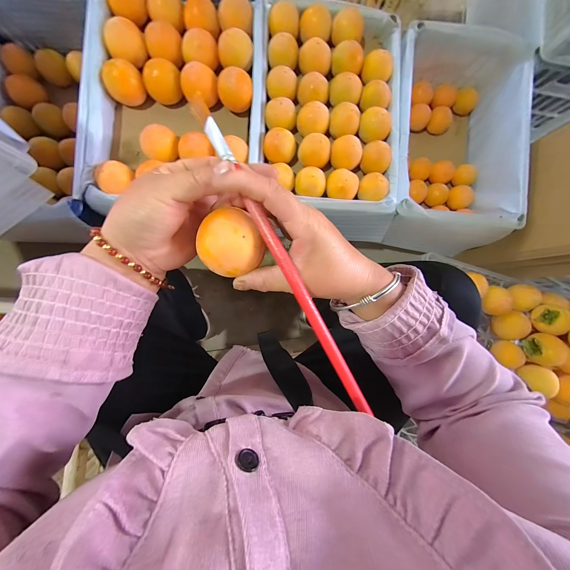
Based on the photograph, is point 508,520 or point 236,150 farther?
point 236,150

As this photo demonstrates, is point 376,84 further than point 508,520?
Yes

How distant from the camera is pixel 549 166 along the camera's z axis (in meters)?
0.52

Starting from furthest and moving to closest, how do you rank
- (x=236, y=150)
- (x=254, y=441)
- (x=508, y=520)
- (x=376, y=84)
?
(x=376, y=84) → (x=236, y=150) → (x=254, y=441) → (x=508, y=520)

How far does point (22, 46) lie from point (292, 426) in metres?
0.97

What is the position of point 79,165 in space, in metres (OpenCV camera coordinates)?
(-0.369, -0.215, 0.431)

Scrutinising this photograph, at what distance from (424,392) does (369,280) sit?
0.416 ft

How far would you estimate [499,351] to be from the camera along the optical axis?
587 mm

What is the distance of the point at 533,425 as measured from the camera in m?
0.19

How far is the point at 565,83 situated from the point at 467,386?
886mm

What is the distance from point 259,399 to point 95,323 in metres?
0.17

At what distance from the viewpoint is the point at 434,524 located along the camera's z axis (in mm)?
108

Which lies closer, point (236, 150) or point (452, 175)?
point (236, 150)

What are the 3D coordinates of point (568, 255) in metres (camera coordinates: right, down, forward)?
(0.560, -0.058, 0.475)

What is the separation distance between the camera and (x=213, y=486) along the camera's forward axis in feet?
0.42

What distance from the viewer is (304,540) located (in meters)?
0.11

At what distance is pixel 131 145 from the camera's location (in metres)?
0.49

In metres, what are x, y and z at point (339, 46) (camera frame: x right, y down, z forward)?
(0.110, -0.476, 0.479)

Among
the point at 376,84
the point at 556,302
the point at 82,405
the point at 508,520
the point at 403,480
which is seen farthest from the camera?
the point at 556,302

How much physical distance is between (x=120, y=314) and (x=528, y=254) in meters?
0.77

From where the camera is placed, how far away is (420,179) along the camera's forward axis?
2.040ft

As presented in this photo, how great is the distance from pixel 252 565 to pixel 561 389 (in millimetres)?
747

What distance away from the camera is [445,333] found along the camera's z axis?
20.7cm
